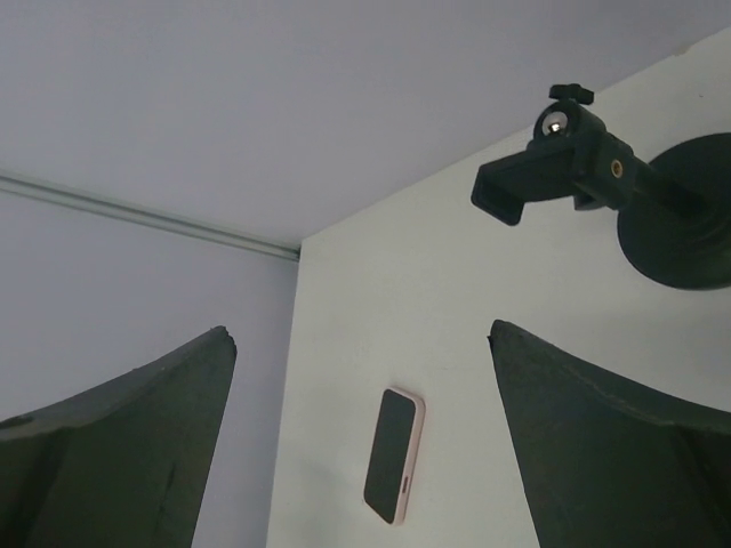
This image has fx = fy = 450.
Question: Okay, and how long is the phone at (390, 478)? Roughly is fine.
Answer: 15 cm.

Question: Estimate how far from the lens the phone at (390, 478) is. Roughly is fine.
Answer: 53 cm.

